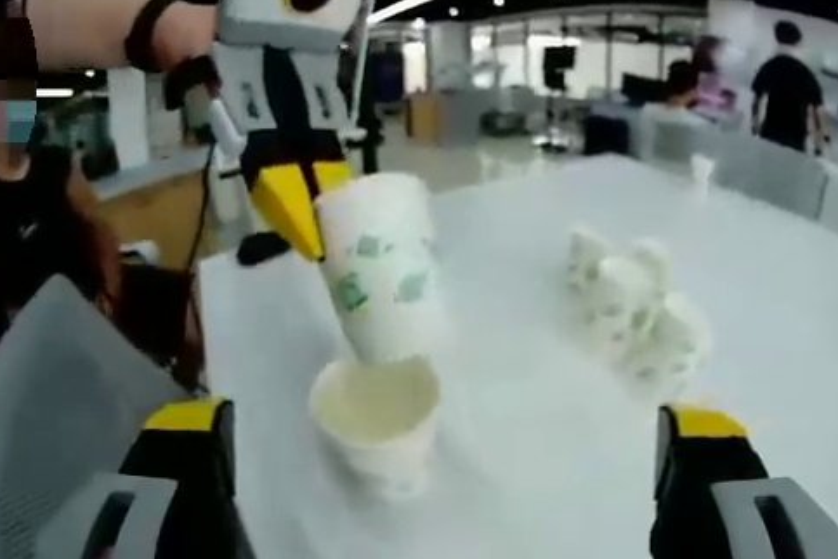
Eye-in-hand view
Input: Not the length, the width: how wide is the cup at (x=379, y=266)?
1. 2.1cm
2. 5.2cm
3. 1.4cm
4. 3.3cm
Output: 2.
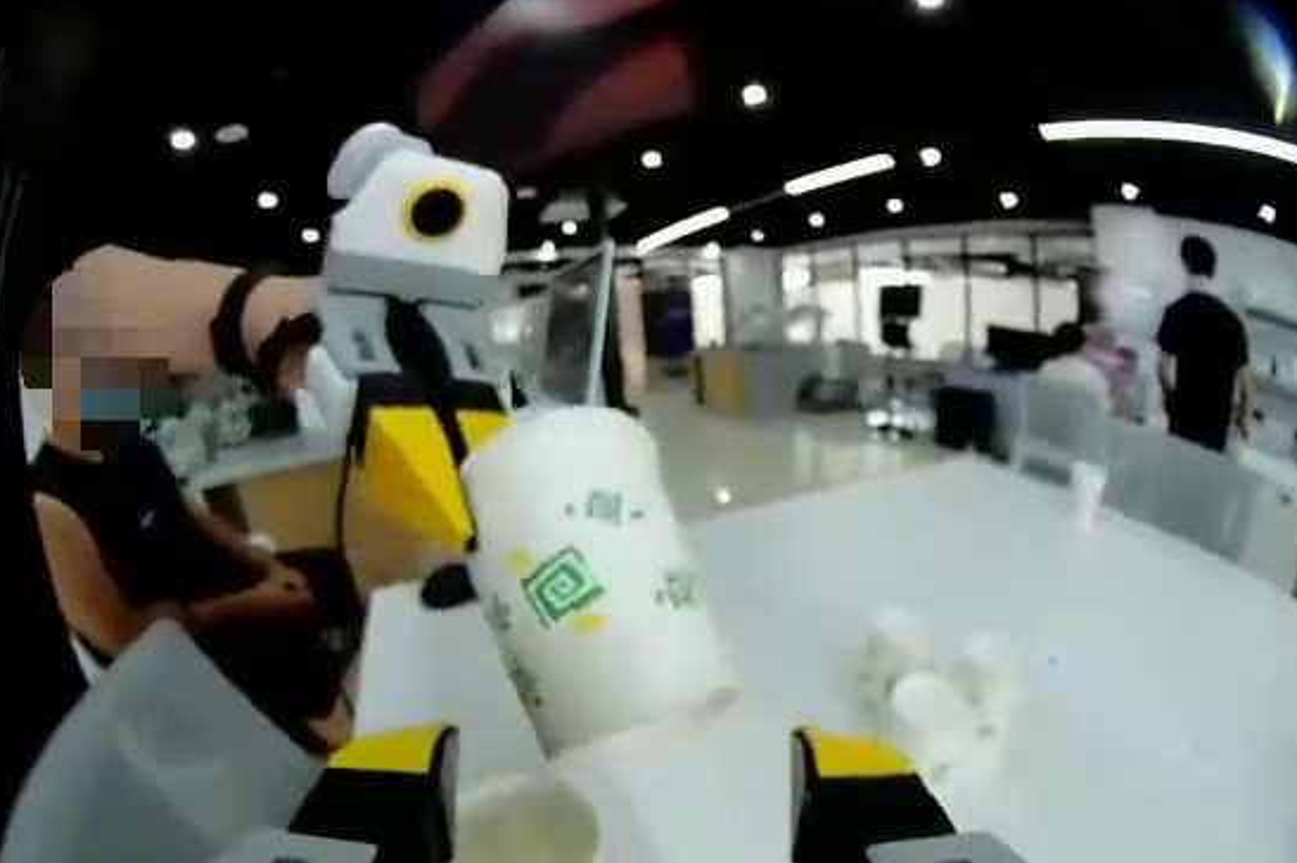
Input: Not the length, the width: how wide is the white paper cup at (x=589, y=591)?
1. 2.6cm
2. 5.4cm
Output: 2.
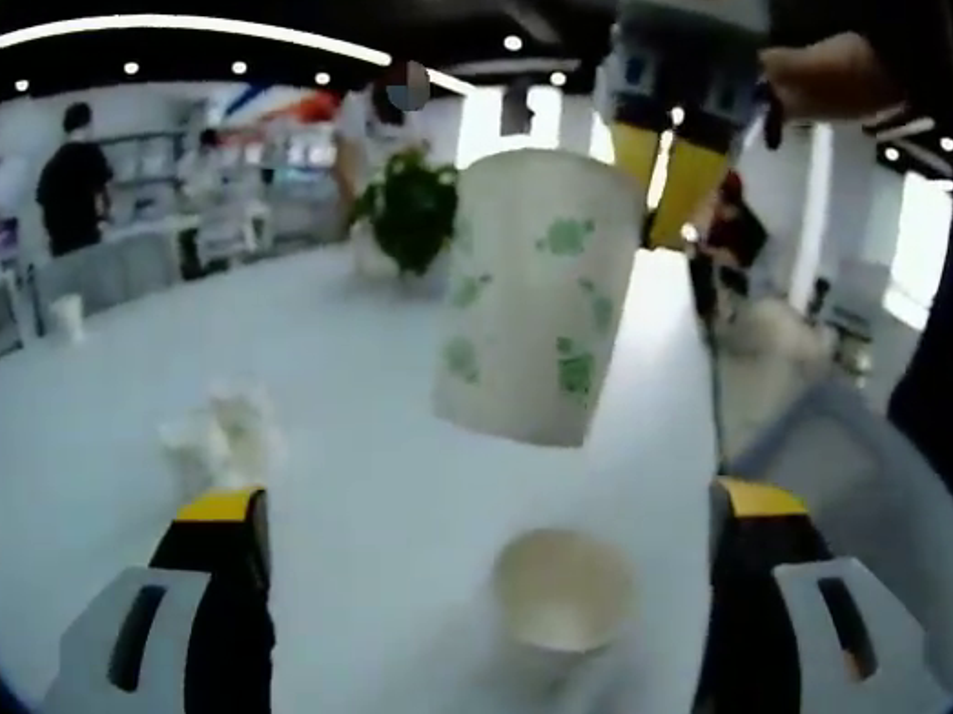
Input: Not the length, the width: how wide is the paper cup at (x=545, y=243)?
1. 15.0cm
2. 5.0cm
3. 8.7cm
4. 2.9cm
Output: 2.
